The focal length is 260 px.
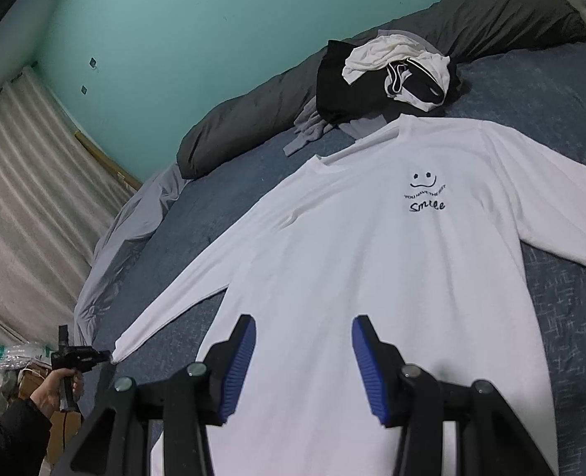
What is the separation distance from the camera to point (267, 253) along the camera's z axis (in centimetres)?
38.9

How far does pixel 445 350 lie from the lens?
16.2 centimetres

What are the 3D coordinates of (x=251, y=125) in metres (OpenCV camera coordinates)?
(-0.157, -0.420, 0.877)

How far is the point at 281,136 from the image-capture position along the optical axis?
0.828m

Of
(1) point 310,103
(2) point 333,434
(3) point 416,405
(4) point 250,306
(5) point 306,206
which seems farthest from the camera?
(1) point 310,103

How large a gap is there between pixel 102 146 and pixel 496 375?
2.475 meters

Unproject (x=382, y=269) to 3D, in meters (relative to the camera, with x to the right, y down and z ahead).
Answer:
(0.093, 0.032, 0.253)

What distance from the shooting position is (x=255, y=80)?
105.4 cm

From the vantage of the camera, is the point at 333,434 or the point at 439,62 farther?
the point at 439,62

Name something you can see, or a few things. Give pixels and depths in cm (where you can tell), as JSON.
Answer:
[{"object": "blue bedcover", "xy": [575, 304]}, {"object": "white long-sleeved shirt", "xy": [367, 270], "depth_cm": 26.5}, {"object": "curtain", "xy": [22, 204]}, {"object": "dark grey rolled duvet", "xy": [263, 125], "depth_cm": 85.0}]

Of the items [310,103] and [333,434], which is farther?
[310,103]

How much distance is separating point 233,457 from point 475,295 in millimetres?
287

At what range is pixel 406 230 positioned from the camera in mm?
262

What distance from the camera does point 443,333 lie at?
17.2cm

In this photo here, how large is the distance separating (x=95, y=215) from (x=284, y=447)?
2021 mm

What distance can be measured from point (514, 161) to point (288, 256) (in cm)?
33.2

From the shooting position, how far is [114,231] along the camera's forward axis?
4.418 ft

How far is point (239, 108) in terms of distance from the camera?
36.63 inches
